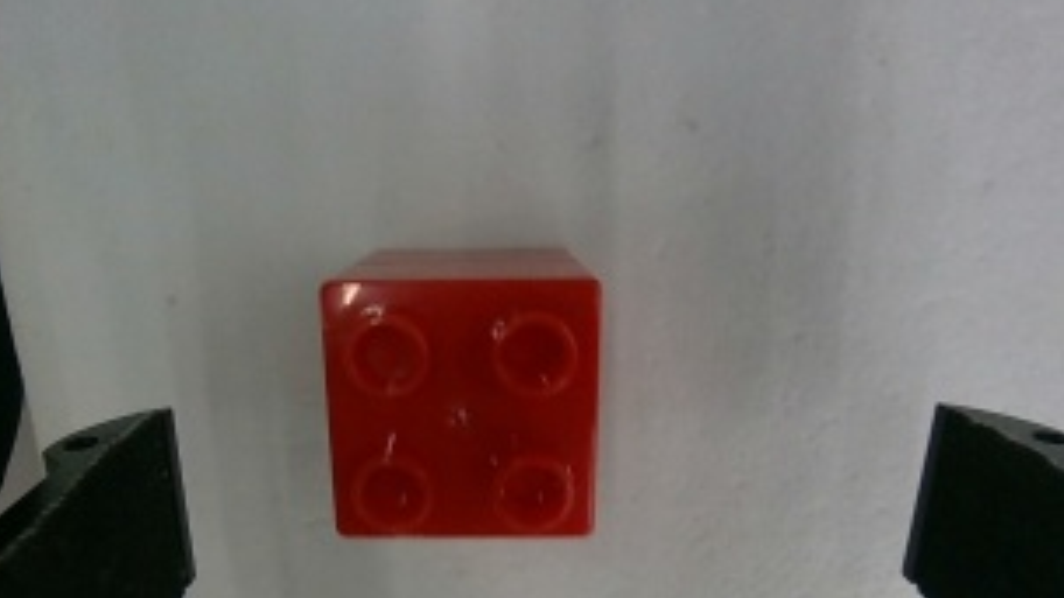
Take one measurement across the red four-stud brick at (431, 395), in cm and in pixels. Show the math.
Physical span ≈ 3.0 cm
Endpoints: (327, 395), (596, 395)
Span in pixels = 596 - 327 = 269 px
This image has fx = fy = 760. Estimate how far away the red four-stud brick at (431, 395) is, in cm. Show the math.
Distance from the camera = focal length * physical span / span in pixels = 760 * 3.0 / 269 = 8.5 cm
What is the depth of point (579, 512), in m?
0.089
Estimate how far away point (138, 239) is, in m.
0.120
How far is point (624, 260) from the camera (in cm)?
12.2
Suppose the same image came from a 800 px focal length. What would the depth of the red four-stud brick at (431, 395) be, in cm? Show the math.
Distance from the camera = focal length * physical span / span in pixels = 800 * 3.0 / 269 = 8.9 cm
